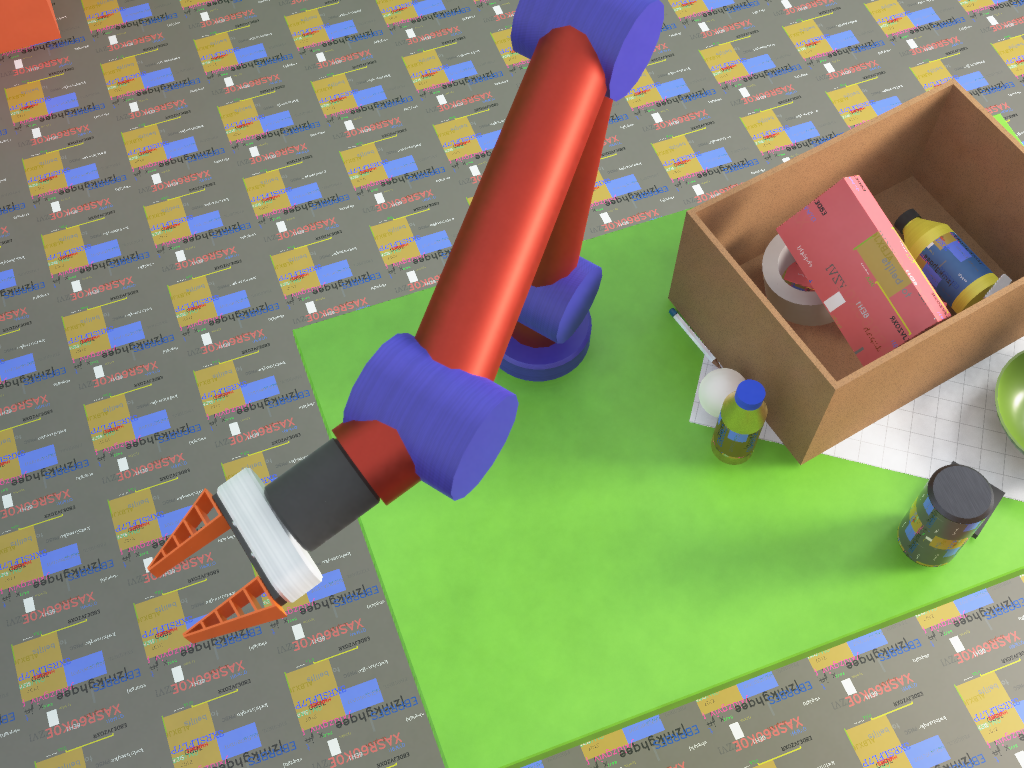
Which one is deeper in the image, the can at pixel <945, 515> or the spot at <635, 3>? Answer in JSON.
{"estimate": "can at pixel <945, 515>"}

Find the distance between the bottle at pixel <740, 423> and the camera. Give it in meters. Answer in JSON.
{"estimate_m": 1.37}

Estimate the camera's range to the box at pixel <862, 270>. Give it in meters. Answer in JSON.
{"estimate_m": 1.38}

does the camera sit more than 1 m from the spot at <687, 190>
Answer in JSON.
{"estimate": true}

